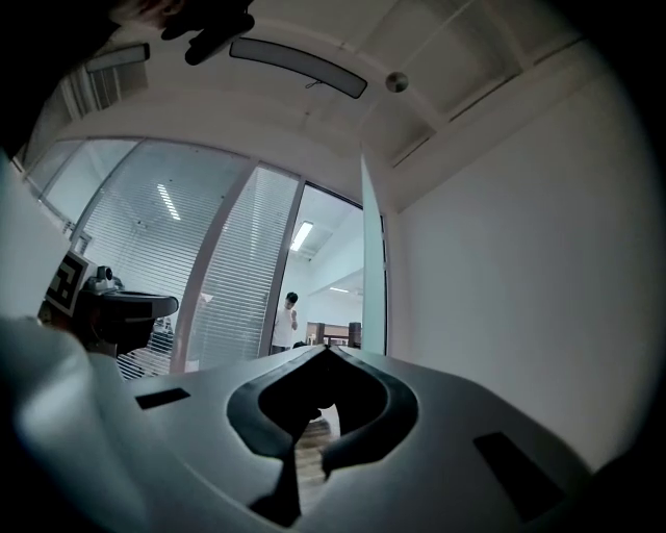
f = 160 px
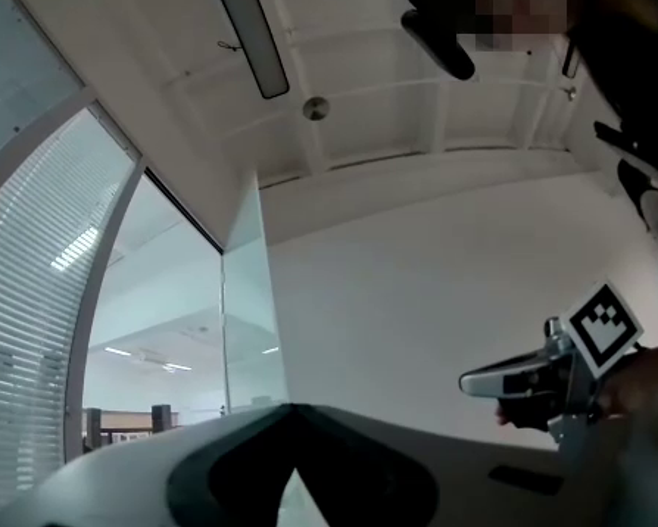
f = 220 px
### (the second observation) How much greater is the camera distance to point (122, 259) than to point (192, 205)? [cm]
127.6

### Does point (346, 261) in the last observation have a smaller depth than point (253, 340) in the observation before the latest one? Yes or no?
No

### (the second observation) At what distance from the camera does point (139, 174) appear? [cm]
85.2

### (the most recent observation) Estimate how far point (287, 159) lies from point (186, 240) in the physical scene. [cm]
164.4

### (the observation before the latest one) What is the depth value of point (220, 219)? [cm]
84.8

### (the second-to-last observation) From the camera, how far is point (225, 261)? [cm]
81.5

